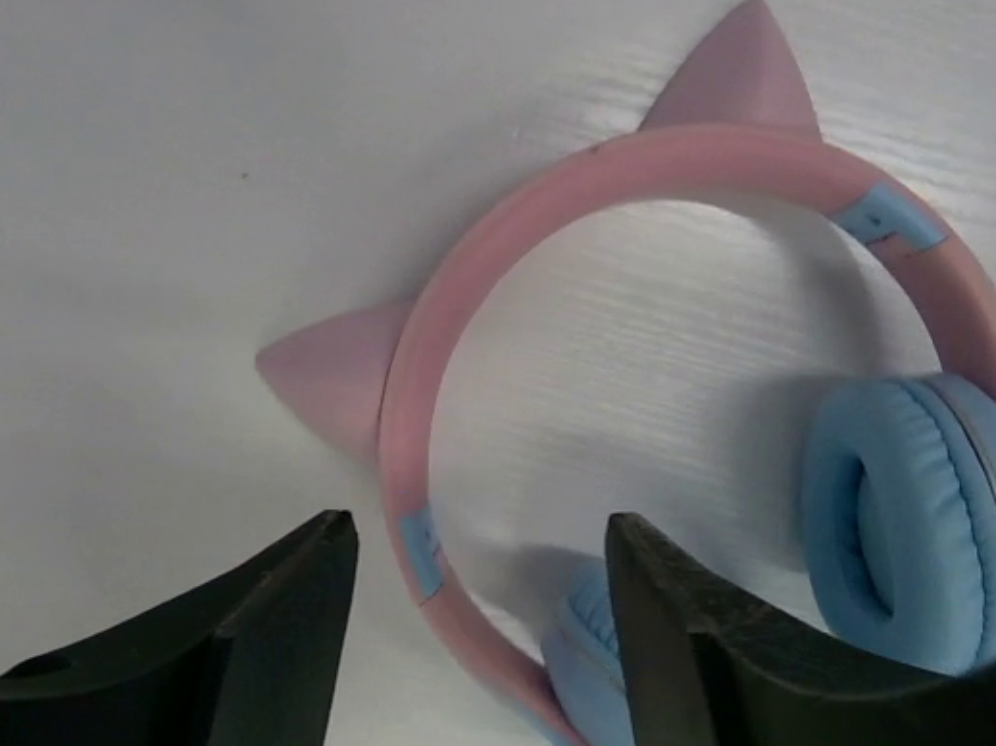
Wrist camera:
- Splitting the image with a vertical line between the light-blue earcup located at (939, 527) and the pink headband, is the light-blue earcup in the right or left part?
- Right
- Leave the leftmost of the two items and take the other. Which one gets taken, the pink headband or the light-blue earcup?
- The light-blue earcup
